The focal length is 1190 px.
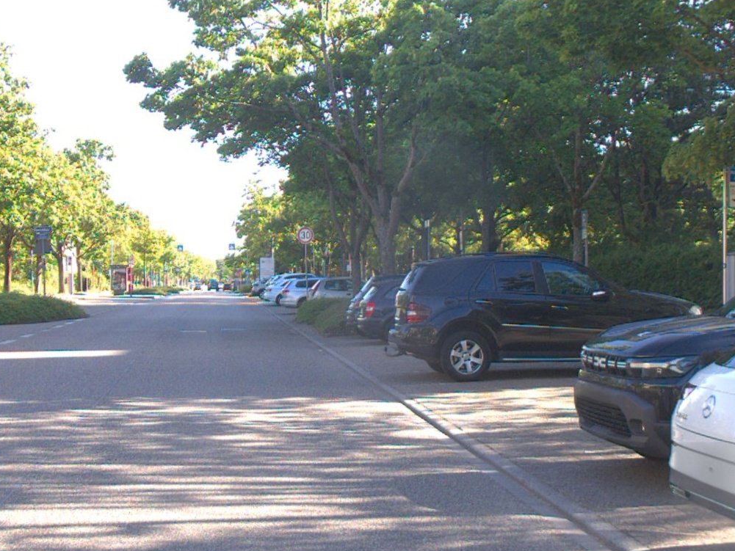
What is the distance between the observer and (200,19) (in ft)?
100

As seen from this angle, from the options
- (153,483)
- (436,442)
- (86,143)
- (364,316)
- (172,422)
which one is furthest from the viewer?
(86,143)

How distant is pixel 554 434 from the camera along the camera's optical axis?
11400 mm

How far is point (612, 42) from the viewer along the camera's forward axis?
67.5 ft

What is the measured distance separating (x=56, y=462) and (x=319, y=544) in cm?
367

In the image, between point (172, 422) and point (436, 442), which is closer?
point (436, 442)

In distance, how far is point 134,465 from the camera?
9.52m

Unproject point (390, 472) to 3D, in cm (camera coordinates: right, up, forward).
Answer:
(18, -147, 935)

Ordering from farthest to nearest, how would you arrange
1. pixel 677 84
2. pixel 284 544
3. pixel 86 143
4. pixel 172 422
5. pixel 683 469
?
pixel 86 143, pixel 677 84, pixel 172 422, pixel 284 544, pixel 683 469

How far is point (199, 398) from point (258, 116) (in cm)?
2051

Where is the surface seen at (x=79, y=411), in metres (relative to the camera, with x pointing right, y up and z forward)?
(-3.24, -1.46, 13.13)

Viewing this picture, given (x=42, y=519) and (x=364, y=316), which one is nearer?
(x=42, y=519)

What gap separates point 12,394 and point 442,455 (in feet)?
22.5

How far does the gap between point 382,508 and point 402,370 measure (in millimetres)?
10949

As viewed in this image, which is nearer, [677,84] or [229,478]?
[229,478]

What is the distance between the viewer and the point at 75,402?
1412 centimetres

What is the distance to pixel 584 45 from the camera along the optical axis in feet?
58.0

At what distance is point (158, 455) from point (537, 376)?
822cm

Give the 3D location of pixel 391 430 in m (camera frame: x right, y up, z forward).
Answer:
(0.24, -1.48, 11.97)

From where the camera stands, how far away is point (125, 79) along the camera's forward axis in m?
30.5

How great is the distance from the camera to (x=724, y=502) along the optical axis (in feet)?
19.7

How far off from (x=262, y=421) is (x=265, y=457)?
2396 millimetres

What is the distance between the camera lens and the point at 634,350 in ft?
28.7
